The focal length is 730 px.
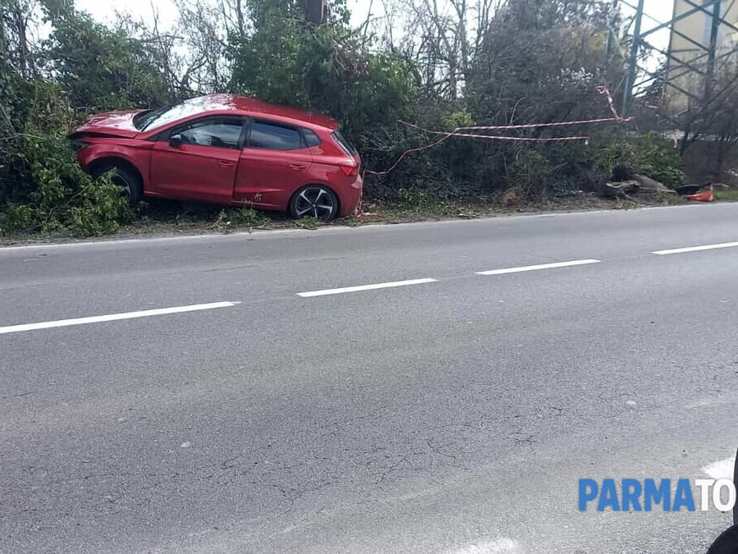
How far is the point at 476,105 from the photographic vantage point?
1587 cm

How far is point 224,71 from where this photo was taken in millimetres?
15120

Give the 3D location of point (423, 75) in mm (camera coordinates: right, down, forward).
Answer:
(1181, -4359, 15899)

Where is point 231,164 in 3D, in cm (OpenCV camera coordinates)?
(-207, -169, 1103)

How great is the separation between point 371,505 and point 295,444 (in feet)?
2.33

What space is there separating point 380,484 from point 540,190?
12902mm

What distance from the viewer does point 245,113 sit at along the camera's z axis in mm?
11073

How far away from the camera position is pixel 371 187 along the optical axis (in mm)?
14298

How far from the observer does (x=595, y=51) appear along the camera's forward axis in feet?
55.9

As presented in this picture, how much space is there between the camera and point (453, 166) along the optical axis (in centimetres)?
1532

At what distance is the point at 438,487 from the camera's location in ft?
11.9

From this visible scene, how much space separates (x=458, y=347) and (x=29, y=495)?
10.6ft

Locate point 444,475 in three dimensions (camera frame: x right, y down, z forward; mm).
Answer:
(382, 1011, 3733)

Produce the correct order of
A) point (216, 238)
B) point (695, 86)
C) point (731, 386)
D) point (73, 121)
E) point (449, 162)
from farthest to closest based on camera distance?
point (695, 86)
point (449, 162)
point (73, 121)
point (216, 238)
point (731, 386)

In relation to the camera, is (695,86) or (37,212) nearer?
(37,212)

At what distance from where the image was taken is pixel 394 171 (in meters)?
14.6

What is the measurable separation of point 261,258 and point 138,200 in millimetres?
3401

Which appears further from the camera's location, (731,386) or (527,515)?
(731,386)

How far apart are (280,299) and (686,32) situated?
2957 cm

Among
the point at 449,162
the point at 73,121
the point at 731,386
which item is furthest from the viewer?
the point at 449,162

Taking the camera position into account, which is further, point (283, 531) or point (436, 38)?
point (436, 38)

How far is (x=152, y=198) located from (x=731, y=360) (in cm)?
859

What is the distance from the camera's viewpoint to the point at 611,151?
673 inches
